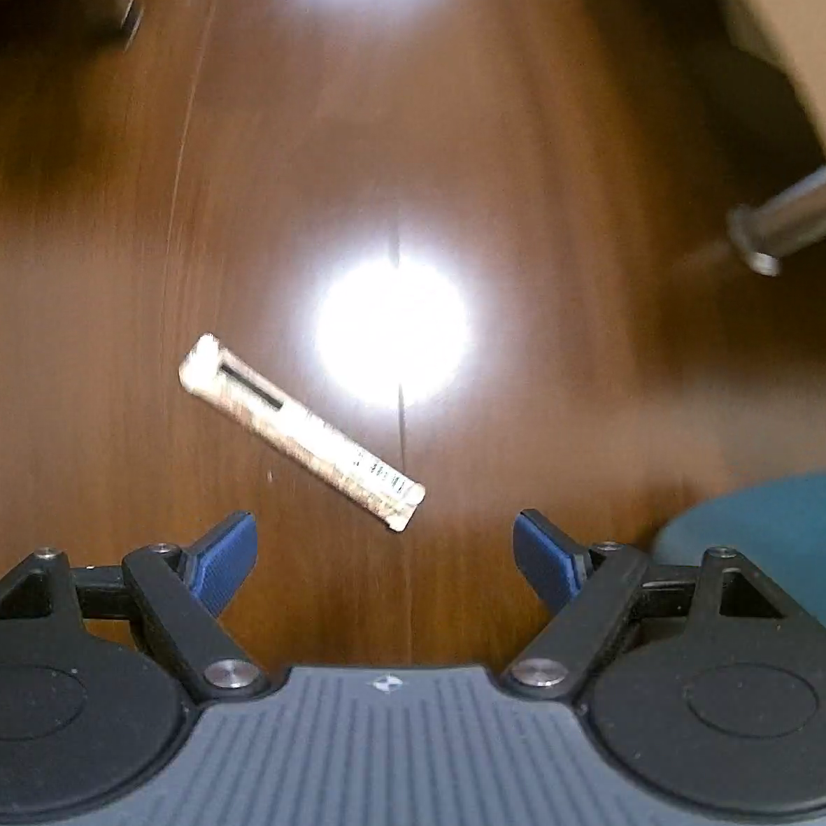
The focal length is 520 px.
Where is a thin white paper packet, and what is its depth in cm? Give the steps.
Pixel: (301, 429)
Edge pixels: (186, 354), (412, 515)
Apparent span = √((412 − 186)² + (515 − 354)²) = 277 px
Real span ≈ 15.4 cm
Depth = focal length × real span ÷ apparent span = 520 × 15.4 ÷ 277 = 28.9 cm
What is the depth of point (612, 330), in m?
0.340
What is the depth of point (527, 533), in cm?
12.5
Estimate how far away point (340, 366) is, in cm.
29.3
